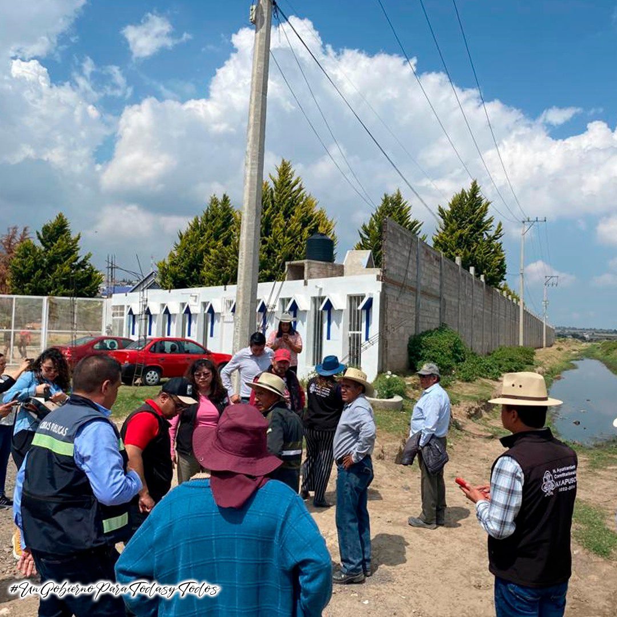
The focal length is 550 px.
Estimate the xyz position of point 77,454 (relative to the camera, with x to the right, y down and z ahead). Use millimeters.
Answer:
(-1117, 706, 2645)

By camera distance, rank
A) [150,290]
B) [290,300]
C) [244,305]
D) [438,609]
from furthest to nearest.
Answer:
[150,290] → [290,300] → [244,305] → [438,609]

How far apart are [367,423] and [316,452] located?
1798 mm

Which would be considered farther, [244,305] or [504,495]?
[244,305]

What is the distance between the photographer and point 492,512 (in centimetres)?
269

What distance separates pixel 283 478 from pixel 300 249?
32.4 metres

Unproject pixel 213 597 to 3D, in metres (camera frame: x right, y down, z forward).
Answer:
(-0.32, 0.99, 1.88)

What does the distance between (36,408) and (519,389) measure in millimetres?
3940

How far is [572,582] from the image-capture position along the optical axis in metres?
5.12

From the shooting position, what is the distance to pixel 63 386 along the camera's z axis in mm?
5453

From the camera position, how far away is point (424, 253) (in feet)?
68.9

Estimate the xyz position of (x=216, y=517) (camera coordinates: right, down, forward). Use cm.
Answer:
(-31, 71, 185)

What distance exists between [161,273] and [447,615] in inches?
1572

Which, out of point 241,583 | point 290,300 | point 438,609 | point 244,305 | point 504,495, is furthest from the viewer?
point 290,300

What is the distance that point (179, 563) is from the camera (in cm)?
187

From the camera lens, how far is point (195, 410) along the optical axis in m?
4.67

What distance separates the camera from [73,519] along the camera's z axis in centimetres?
262

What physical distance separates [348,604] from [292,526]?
290 cm

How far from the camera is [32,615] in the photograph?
3943mm

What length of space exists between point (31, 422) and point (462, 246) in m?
43.5

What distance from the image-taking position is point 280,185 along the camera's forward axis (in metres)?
38.0

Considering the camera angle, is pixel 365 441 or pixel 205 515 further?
pixel 365 441

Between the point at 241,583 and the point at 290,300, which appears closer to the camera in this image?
the point at 241,583
